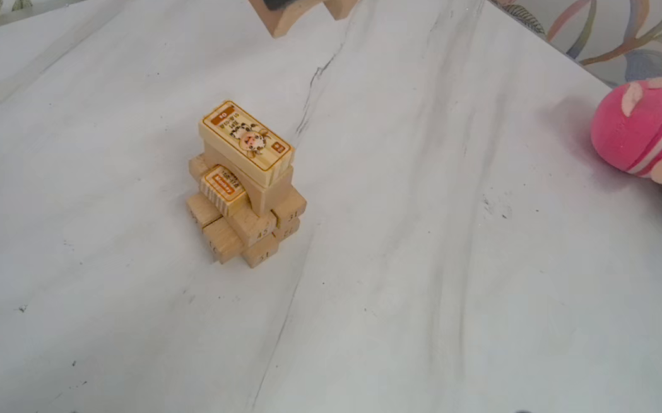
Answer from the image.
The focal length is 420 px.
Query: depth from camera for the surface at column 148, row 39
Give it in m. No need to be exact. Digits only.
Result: 0.43
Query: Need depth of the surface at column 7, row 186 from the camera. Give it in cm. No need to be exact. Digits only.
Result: 31
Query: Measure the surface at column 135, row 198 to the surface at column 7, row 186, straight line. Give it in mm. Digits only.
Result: 98
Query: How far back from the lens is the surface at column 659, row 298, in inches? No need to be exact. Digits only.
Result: 15
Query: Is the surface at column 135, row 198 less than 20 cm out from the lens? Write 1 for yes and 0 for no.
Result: 0
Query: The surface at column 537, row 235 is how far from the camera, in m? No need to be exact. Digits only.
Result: 0.39
